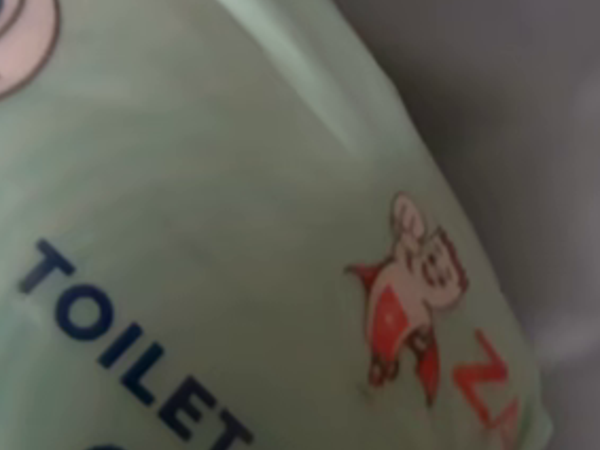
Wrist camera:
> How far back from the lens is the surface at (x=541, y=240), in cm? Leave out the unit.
12.6
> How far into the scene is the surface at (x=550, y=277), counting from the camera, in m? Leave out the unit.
0.127
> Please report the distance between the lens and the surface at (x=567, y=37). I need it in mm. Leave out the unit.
117
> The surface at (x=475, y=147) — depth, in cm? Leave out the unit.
12.2
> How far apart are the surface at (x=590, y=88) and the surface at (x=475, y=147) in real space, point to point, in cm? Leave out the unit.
2.1
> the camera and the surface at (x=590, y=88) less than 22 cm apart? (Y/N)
Y
